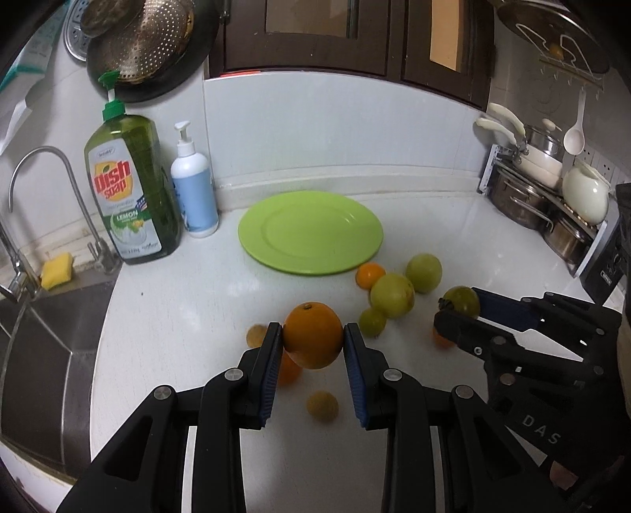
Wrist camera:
In camera coordinates, the point at x=223, y=133 has a depth of 13.6in.
The soap bottle located at x=130, y=190 sits 9.4in from the camera.
The green plate located at x=252, y=237 sits 13.5in from the camera.
Along the camera's viewing axis, the point at x=433, y=199 is 20.2in out.
Depth-wise, of the point at x=506, y=354 and the small orange located at x=370, y=275, the nearer is the point at x=506, y=354.
The distance separating the soap bottle located at x=130, y=190 and the small orange located at x=370, y=275 is roughly 12.9in.
Of the pair the point at x=226, y=281 and the point at x=374, y=345, the one farther out is the point at x=226, y=281.
